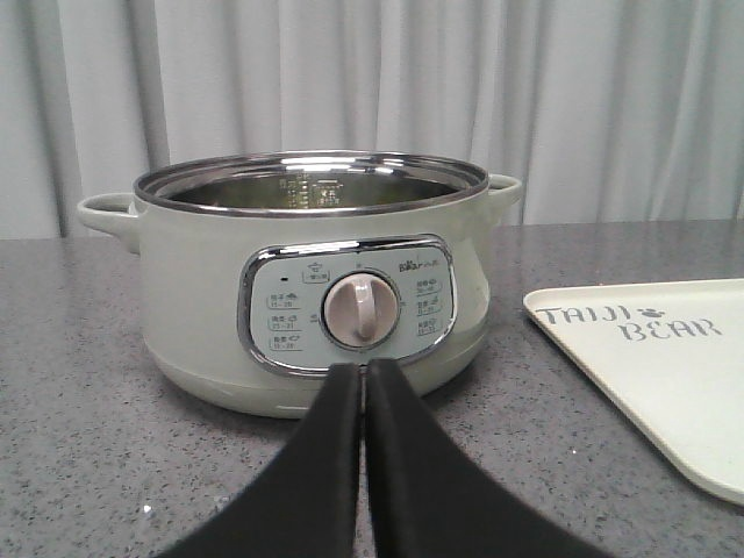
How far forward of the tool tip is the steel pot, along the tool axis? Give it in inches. 6.6
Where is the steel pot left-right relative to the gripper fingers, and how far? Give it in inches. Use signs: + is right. -1.2
